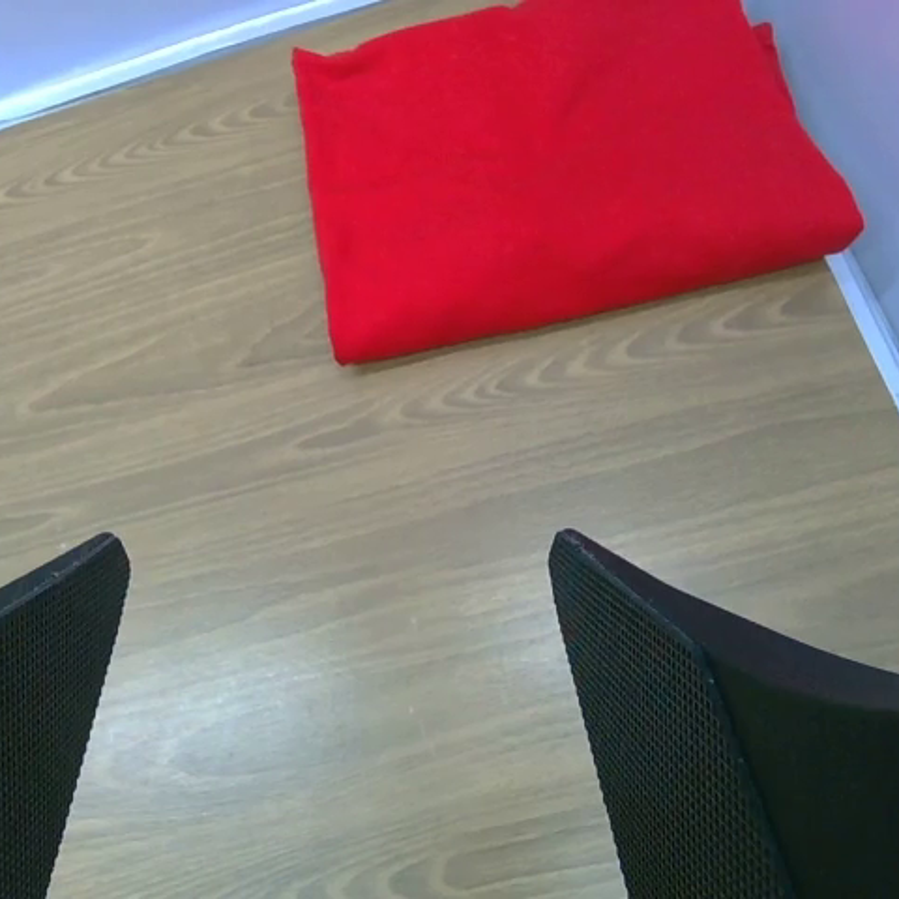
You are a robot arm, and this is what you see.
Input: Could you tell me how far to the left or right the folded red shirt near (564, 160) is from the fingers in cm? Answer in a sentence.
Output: The left/right gap between the gripper fingers and the folded red shirt measures 11.4 cm to the right.
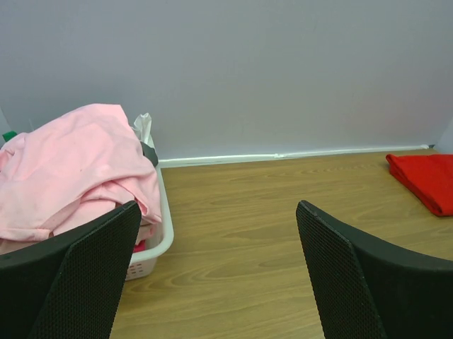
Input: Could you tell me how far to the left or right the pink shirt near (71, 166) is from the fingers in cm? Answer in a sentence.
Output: The left/right gap between the gripper fingers and the pink shirt near (71, 166) measures 20.7 cm to the left.
